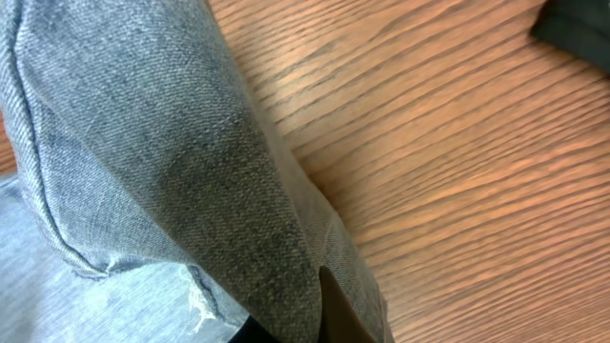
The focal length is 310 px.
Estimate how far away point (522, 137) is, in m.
0.204
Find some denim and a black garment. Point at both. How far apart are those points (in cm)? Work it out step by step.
Denim: at (164, 177), depth ≈ 9.9 cm
Black garment: at (573, 24), depth ≈ 18.0 cm
Difference in the image plane ≈ 22.1 cm
Depth difference = 18.0 − 9.9 = 8.1 cm
Distance = √(difference in the image plane² + depth difference²) = √(22.1² + 8.1²) = 23.5 cm
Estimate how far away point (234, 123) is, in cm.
9.7
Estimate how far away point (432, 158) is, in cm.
20.5
